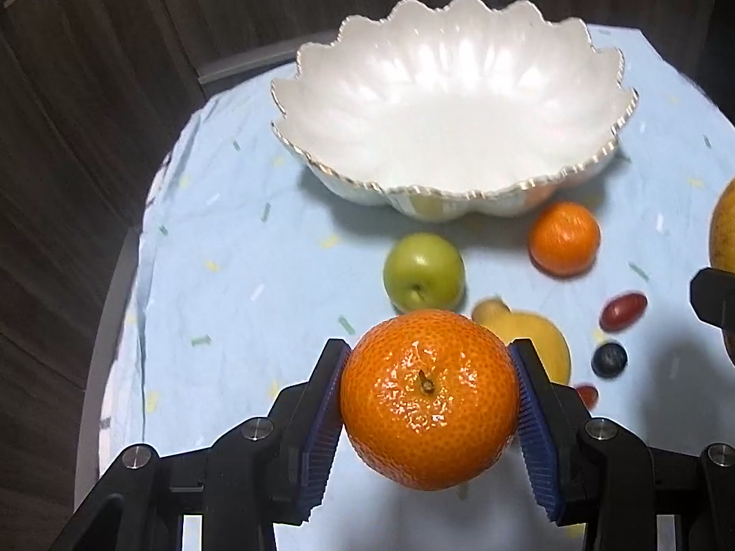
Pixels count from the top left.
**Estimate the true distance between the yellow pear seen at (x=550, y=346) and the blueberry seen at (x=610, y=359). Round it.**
0.05 m

